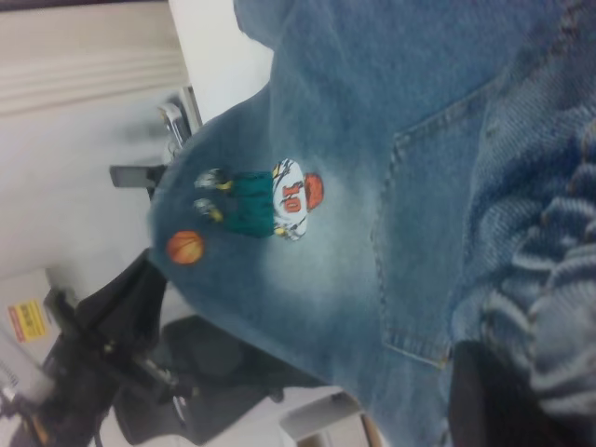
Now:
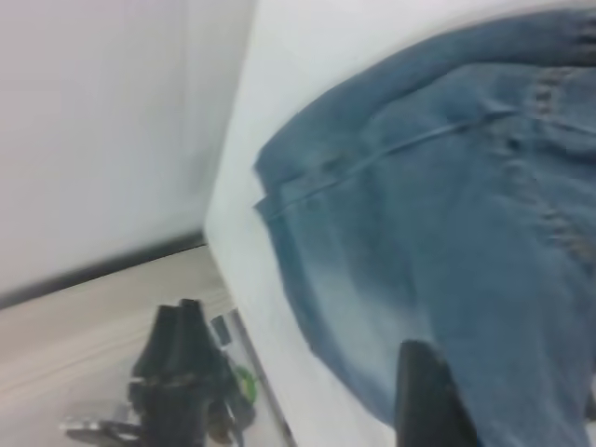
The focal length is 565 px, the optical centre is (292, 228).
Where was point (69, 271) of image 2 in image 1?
out of view
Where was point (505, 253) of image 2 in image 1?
out of view
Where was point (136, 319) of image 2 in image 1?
[80, 64]
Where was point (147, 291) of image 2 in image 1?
[96, 36]
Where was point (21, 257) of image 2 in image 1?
out of view
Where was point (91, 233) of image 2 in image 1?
out of view
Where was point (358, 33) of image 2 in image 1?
out of view
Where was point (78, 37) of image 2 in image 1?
out of view
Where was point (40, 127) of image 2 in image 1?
out of view
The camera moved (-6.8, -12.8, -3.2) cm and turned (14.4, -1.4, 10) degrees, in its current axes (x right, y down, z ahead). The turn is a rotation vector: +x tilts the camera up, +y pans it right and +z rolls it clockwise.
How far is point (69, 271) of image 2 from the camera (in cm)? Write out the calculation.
Same point in image 1: out of view, so can't triangulate
Estimated depth ~ 95.6 cm
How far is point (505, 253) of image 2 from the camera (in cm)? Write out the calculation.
Same point in image 1: out of view, so can't triangulate
Estimated depth ~ 28.6 cm
